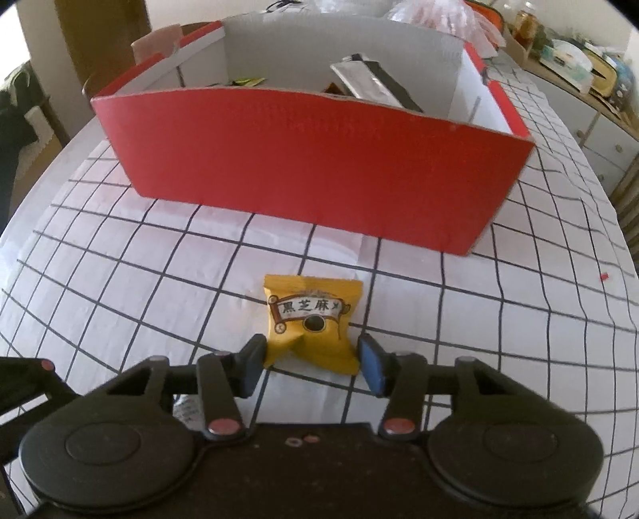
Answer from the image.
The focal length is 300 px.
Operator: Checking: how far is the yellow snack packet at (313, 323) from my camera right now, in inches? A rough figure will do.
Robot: 5
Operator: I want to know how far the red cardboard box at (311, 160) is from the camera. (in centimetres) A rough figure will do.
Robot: 15
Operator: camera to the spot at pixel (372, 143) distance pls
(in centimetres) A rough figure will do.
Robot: 13
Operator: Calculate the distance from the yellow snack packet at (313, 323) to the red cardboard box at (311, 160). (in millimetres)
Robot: 87
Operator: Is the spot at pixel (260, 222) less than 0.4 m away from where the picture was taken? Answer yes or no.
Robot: Yes.
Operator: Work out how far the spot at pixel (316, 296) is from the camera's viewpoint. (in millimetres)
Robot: 144
